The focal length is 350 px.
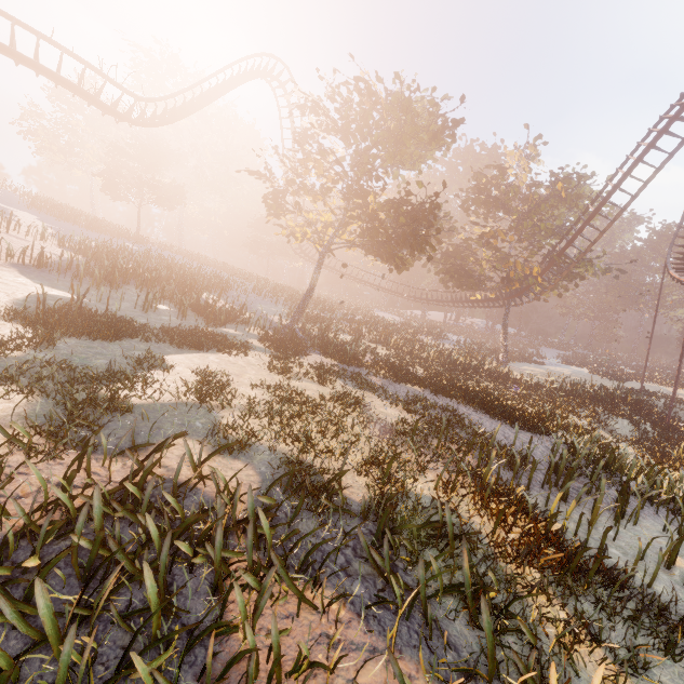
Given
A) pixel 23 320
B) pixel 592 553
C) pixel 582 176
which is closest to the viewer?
pixel 592 553

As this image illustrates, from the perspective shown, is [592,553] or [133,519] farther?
[592,553]

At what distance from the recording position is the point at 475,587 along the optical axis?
4159 millimetres

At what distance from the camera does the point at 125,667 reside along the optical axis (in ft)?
9.17

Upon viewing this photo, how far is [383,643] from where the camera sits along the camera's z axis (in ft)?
12.2

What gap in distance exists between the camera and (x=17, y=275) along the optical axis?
13.7 meters

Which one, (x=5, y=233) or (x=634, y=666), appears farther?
(x=5, y=233)

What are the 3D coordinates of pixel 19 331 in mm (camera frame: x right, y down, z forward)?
(-8642, -285, 9296)

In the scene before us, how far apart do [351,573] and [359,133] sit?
2033 centimetres

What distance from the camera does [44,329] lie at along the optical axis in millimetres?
10054

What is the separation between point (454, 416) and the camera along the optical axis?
1307cm

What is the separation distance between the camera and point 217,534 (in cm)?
381

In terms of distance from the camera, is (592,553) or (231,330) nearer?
(592,553)

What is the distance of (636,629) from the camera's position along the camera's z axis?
4.87m

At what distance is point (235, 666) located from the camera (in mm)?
3161

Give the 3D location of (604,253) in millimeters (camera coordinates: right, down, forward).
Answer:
(22619, -7615, 29759)

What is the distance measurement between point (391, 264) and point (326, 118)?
949 cm

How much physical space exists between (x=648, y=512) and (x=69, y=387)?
45.7 ft

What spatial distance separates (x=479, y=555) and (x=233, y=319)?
15317 millimetres

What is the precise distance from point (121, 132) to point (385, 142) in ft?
148

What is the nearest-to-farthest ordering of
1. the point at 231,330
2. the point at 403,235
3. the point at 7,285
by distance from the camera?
the point at 7,285 → the point at 231,330 → the point at 403,235

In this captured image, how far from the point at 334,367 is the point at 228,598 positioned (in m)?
11.5

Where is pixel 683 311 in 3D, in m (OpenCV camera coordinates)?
(68.08, -5.99, 68.84)
